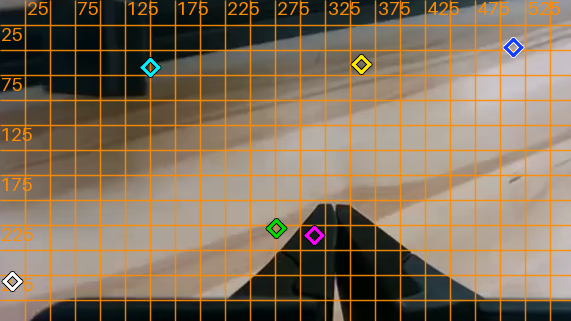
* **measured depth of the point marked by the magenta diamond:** 3.2 inches.
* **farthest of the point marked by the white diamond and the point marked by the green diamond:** The point marked by the green diamond.
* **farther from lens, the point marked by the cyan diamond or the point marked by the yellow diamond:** The point marked by the yellow diamond.
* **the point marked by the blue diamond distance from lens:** 7.6 inches.
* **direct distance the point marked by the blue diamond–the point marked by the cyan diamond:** 7.1 inches.
